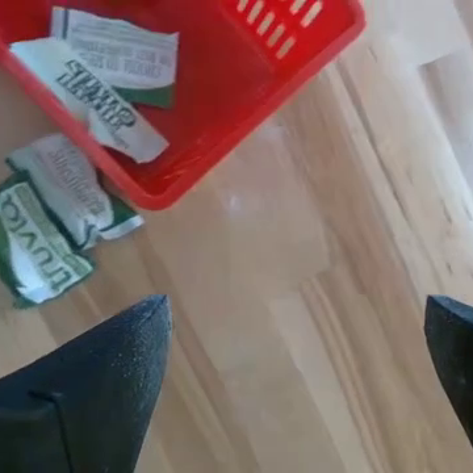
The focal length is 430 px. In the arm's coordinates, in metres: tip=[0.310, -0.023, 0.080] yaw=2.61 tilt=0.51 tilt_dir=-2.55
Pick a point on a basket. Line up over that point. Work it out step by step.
Basket: pixel (217, 99)
Spot straight below the gripper: (240, 295)
Error right in the image ≈ -0.013 m
Error up in the image ≈ 0.092 m
Image right, in the arm's axes = (cos(yaw), sin(yaw)) = (cos(2.61), sin(2.61)) = (-0.862, 0.507)
Image up, in the arm's axes = (-sin(yaw), cos(yaw)) = (-0.507, -0.862)
Move = error right · image right + error up · image up = -0.013 · (-0.862, 0.507) + 0.092 · (-0.507, -0.862) = (-0.035, -0.086) m
Goal = tip + move = (0.310, -0.023) + (-0.035, -0.086) = (0.275, -0.109) m
Distance to move = √((-0.035)² + (-0.086)²) = 0.093 m
Lined up already (within 0.02 m)? 0.093 ≥ 0.02, so no
